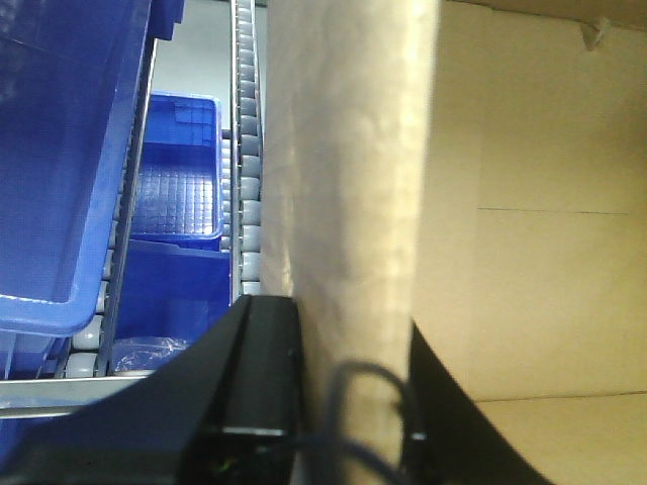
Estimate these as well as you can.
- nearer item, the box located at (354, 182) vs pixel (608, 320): box located at (354, 182)
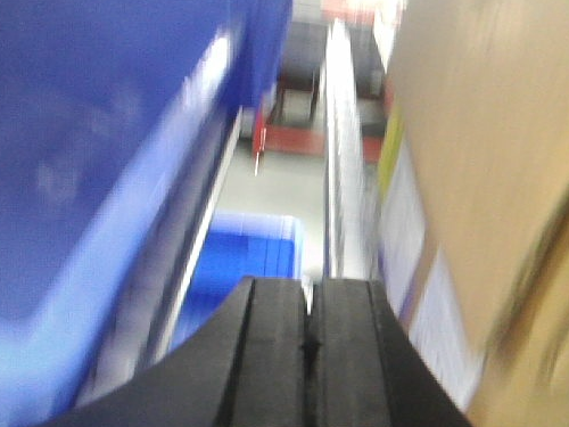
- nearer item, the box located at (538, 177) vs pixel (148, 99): box located at (538, 177)
